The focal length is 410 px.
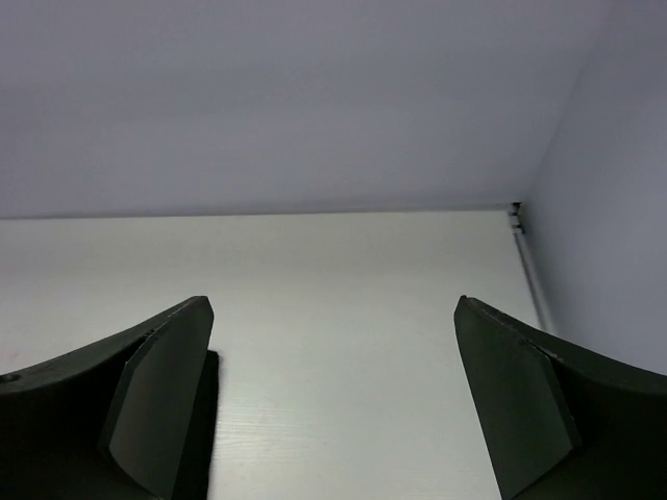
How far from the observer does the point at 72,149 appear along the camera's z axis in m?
0.681

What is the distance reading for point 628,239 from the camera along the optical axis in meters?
0.464

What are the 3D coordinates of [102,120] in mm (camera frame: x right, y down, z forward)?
(-354, -200, 635)

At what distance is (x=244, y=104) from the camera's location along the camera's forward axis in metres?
0.612

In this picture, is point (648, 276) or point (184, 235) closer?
point (648, 276)

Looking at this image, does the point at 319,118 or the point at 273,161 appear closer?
the point at 319,118

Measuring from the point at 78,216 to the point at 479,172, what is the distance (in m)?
0.777

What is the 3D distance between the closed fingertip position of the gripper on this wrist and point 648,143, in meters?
0.453

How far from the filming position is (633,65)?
1.448 ft

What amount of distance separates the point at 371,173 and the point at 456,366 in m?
0.347

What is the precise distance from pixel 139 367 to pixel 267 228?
0.690 meters

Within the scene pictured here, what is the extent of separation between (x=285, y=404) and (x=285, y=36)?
1.621 feet

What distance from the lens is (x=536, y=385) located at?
0.087 meters

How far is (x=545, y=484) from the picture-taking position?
84 mm

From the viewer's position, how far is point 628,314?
0.470 metres

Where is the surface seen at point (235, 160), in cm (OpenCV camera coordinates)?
(-16.2, -14.9, 70.2)

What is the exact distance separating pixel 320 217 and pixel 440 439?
432mm

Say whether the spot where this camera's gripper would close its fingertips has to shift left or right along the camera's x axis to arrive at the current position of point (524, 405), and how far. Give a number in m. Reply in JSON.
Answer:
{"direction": "right", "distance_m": 0.045}

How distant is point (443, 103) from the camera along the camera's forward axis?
0.608m

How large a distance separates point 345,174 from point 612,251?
16.27 inches

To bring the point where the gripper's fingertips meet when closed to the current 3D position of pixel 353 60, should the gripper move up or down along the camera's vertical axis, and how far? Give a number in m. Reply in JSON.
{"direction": "up", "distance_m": 0.276}

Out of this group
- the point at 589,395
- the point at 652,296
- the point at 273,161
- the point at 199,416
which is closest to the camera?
the point at 589,395

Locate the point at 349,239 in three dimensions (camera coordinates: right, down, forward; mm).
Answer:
(36, -17, 749)

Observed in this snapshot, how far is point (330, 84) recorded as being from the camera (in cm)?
58.6

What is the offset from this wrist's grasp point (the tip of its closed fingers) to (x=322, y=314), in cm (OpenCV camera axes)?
(-1.2, 8.4, 50.6)

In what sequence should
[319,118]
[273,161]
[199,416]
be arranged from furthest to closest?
1. [273,161]
2. [319,118]
3. [199,416]

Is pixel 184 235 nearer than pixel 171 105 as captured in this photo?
No
